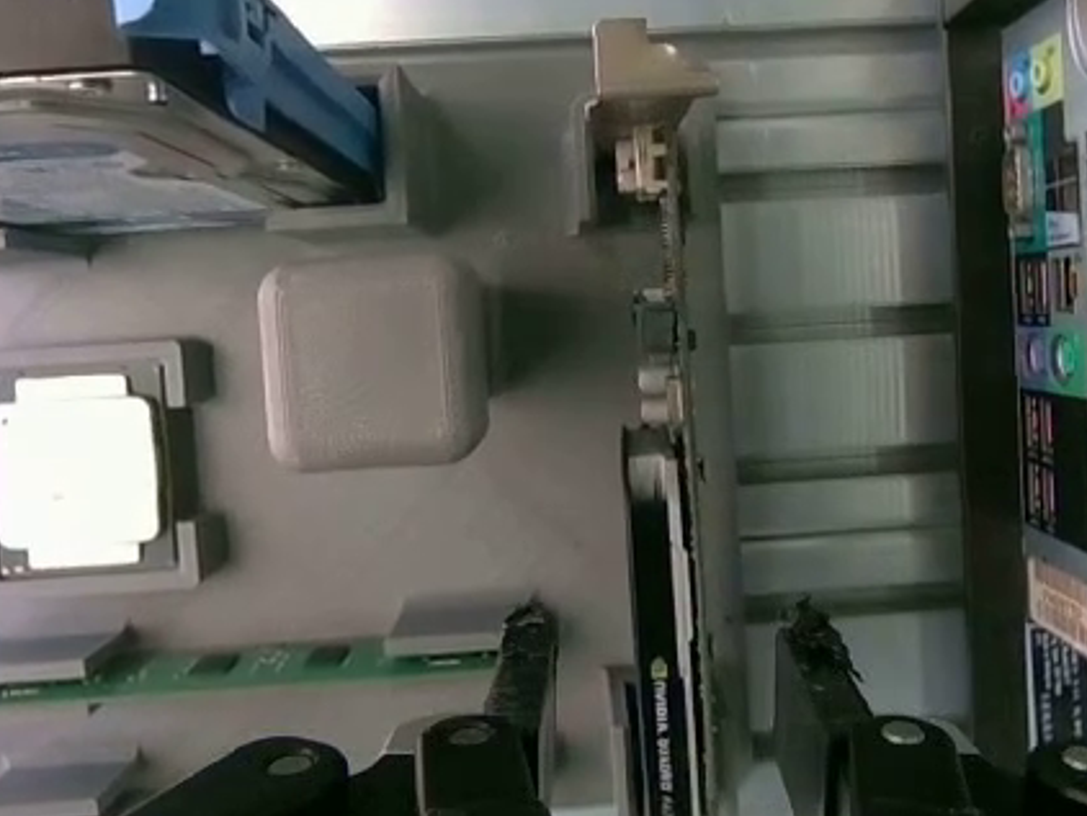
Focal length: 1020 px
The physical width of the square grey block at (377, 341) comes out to 3 cm.
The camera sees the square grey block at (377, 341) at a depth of 14 cm.
